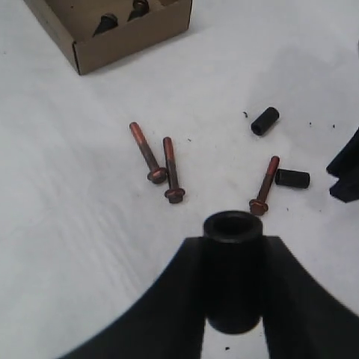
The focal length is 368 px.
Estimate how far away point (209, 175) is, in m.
0.386
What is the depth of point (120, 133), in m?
0.384
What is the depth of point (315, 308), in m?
0.075
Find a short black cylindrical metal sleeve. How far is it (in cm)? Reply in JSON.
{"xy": [232, 299], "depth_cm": 10.8}
